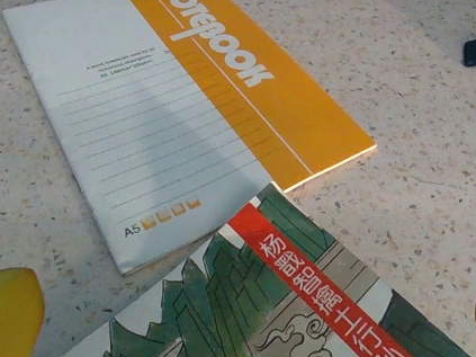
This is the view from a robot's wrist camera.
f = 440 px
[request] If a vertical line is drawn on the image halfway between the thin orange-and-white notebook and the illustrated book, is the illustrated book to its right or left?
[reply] right
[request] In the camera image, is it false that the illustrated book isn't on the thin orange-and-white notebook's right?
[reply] yes
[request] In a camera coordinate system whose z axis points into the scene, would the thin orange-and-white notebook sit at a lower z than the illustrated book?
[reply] no
